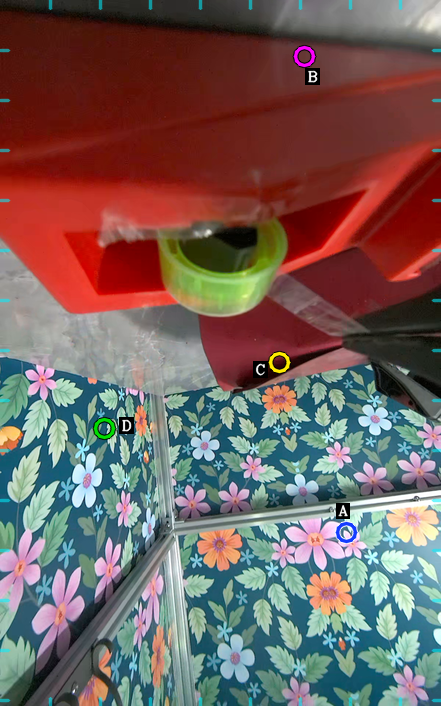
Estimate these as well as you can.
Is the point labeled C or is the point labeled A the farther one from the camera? point labeled A
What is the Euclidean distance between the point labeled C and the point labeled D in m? 0.470
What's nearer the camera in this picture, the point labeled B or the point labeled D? point labeled B
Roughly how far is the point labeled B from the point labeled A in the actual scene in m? 0.924
